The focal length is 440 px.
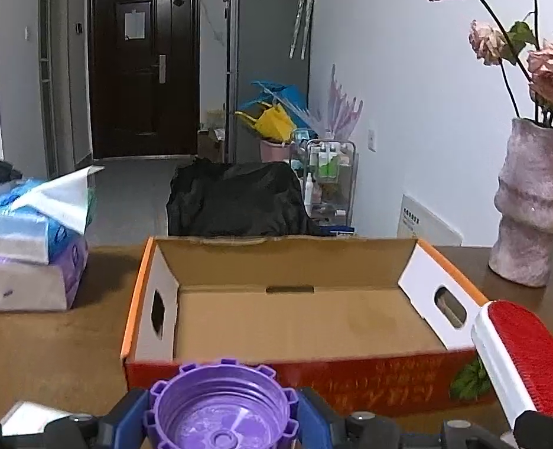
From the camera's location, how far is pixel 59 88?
352.0cm

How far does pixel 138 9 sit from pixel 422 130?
12.343 feet

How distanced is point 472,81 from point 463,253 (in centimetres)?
70.9

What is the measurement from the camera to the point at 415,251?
1.766ft

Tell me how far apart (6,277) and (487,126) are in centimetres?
116.6

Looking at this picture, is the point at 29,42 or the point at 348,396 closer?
the point at 348,396

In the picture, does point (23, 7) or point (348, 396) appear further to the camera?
point (23, 7)

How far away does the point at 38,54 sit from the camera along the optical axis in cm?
291.7

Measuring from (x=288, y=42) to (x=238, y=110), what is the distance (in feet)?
2.049

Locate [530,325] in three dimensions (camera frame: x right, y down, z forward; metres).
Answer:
(0.164, 0.058, 0.244)

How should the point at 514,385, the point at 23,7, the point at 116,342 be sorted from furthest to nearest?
the point at 23,7 → the point at 116,342 → the point at 514,385

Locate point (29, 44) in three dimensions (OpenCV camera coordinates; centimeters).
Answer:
(-172.8, -138.7, 267.0)

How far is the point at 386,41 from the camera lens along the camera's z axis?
1.737 m

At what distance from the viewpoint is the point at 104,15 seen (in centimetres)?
403.9

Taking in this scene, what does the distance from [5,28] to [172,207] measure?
193.2cm

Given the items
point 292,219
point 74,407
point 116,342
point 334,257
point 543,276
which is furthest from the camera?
point 292,219

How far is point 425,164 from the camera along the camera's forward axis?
4.857 feet

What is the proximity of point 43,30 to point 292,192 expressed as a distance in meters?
2.890

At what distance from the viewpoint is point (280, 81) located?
2.989 metres

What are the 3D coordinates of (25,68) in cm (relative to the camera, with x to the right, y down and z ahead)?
(-172.7, -118.2, 265.5)

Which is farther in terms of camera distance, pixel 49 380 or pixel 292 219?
pixel 292 219

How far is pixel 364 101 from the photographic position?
6.645 feet

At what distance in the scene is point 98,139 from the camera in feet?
14.687
